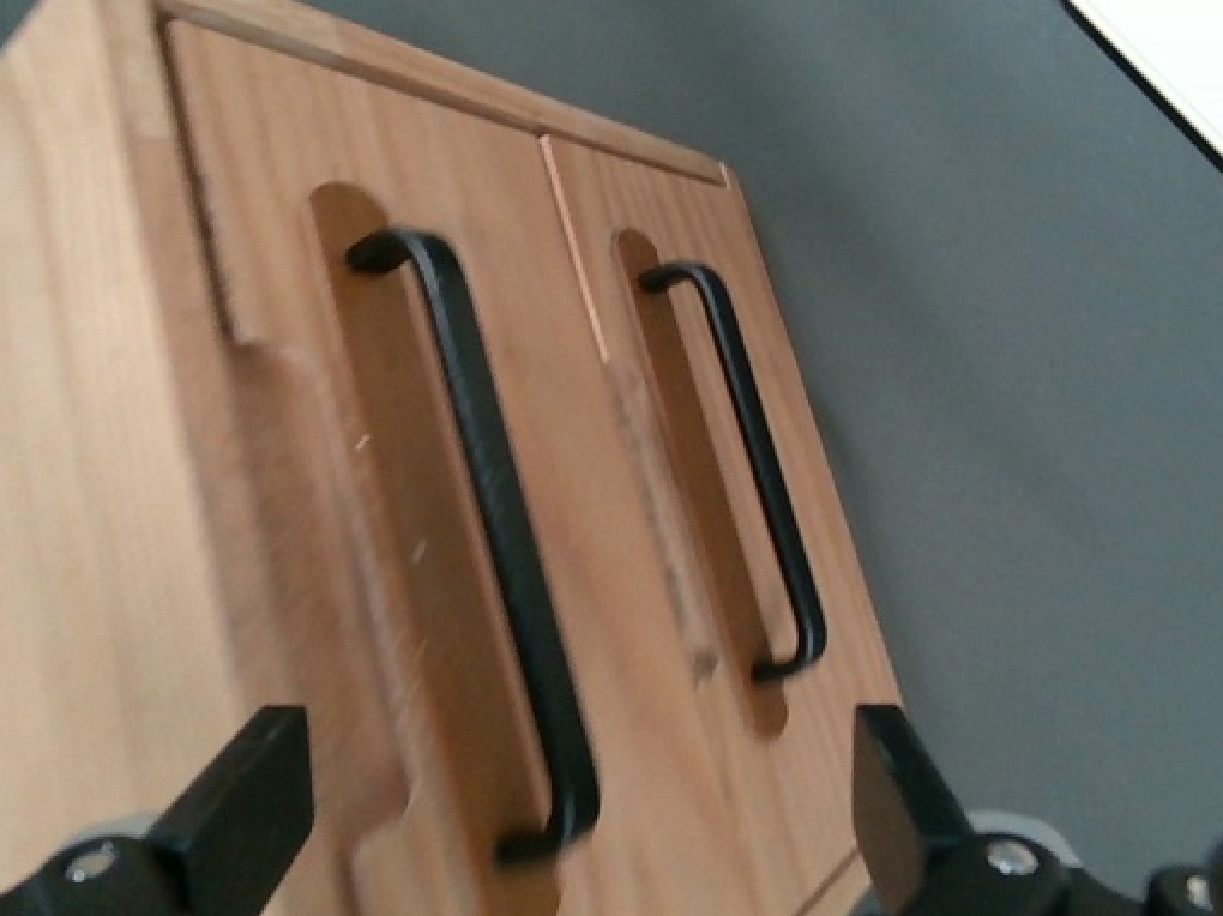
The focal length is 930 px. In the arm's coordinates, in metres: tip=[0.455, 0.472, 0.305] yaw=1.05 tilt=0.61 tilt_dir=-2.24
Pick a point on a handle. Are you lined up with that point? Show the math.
Handle: at (387, 248)
Spot straight below the gripper: (1016, 488)
Offset right in the image ≈ -0.102 m
Offset up in the image ≈ 0.093 m
Image right, in the arm's axes = (cos(yaw), sin(yaw)) = (cos(1.05), sin(1.05)) = (0.498, 0.867)
Image up, in the arm's axes = (-sin(yaw), cos(yaw)) = (-0.867, 0.498)
Move = offset right × image right + offset up × image up = -0.102 × (0.498, 0.867) + 0.093 × (-0.867, 0.498) = (-0.131, -0.042) m
Target = tip + move = (0.455, 0.472) + (-0.131, -0.042) = (0.324, 0.430) m
Length of the move = √((-0.131)² + (-0.042)²) = 0.138 m
Lined up (within 0.02 m)? 0.138 ≥ 0.02, so no
